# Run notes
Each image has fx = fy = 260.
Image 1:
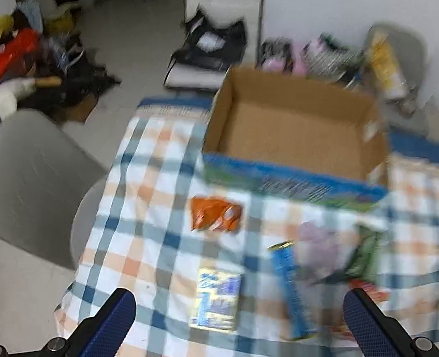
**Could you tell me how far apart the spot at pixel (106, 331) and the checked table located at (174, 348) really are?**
About 31.4 centimeters apart.

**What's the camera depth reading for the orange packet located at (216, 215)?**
Around 41.5 centimeters.

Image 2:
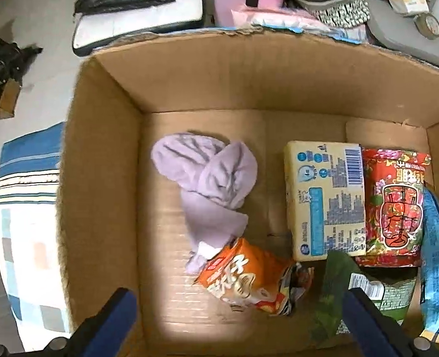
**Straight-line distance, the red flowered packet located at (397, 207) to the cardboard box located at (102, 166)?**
They're about 23.7 centimeters apart.

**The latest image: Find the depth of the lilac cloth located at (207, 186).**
17.5 centimeters from the camera.

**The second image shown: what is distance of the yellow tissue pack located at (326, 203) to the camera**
Roughly 17.2 centimeters.

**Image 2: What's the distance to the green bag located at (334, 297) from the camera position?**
Estimated at 15.9 centimeters.

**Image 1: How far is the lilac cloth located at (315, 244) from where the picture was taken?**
That's 41.0 centimeters.

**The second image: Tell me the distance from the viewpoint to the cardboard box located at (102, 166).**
Around 16.4 centimeters.

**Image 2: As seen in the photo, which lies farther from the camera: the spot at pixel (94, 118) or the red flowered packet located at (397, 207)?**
The red flowered packet located at (397, 207) sits farther back.

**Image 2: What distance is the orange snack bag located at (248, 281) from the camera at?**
Around 15.8 centimeters.

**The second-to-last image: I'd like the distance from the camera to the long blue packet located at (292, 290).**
36.2 centimeters.

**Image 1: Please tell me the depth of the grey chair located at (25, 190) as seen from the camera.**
56.9 centimeters, roughly.

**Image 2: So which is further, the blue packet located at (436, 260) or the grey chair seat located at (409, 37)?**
It's the grey chair seat.

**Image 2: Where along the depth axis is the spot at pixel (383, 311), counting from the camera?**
Roughly 14.2 centimeters.

